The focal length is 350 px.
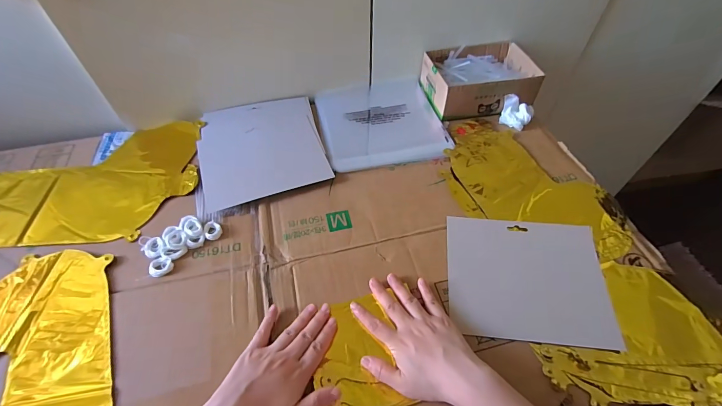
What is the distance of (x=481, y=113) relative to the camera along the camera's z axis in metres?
0.65

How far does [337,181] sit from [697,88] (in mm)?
1134

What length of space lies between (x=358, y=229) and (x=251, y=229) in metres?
0.15

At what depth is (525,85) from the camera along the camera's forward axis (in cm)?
62.2

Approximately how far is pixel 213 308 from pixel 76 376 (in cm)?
14.9

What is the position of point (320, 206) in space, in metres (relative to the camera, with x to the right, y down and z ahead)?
(-0.060, 0.005, 0.526)

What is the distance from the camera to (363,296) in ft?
1.46

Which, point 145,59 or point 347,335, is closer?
point 347,335

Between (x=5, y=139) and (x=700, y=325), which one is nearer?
(x=700, y=325)

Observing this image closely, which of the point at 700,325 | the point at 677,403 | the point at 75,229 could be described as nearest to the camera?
the point at 677,403

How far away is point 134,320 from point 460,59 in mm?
660

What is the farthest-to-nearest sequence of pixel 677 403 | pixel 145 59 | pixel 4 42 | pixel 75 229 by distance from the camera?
pixel 4 42
pixel 145 59
pixel 75 229
pixel 677 403

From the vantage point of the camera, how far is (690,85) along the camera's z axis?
1.02 metres

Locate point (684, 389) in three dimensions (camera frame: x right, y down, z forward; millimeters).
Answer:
(352, 203, 381)

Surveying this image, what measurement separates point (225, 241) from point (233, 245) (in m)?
0.01

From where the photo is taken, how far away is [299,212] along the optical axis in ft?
1.70

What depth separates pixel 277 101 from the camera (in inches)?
26.61

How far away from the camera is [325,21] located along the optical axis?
661 mm

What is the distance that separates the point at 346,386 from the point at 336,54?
58.0 cm

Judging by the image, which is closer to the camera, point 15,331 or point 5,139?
point 15,331

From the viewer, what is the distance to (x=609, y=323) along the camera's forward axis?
415 millimetres

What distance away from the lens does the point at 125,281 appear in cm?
44.8

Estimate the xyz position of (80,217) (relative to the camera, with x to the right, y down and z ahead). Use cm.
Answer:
(-40.9, 2.1, 51.2)
